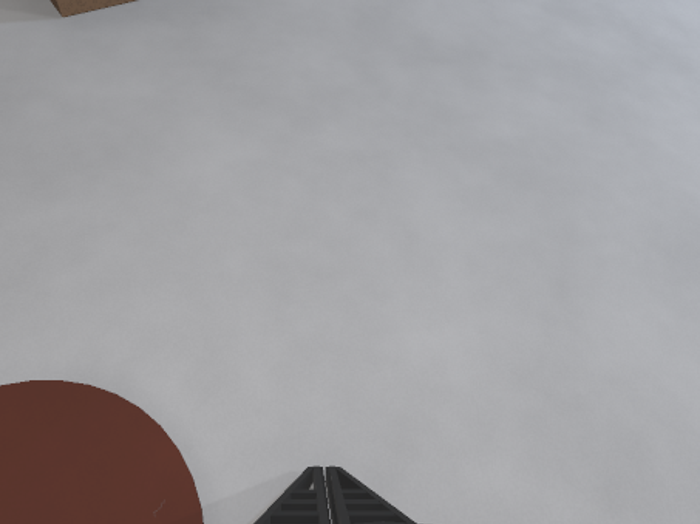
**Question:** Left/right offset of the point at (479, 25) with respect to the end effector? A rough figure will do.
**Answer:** right: 11 centimetres

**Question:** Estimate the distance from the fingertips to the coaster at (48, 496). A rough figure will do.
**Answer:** 8 centimetres

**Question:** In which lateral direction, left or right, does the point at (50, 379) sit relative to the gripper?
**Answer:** left

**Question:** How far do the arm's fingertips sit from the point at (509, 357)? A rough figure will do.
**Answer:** 8 centimetres

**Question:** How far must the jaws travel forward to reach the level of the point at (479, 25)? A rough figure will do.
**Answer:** 16 centimetres

